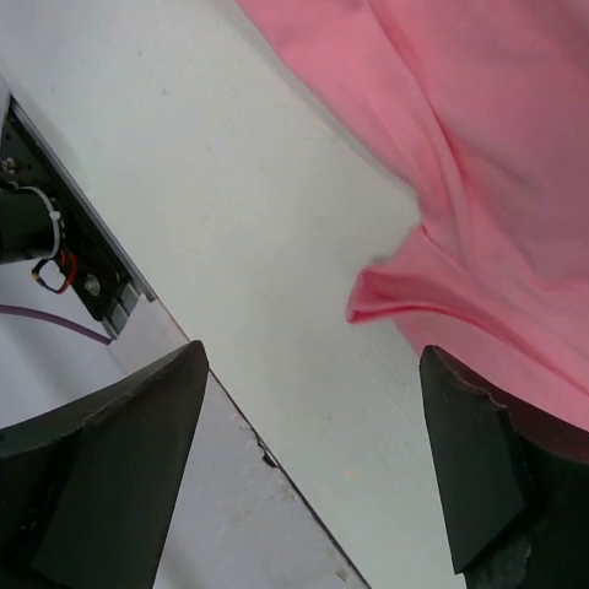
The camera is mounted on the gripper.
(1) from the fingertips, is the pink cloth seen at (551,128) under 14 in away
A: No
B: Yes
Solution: B
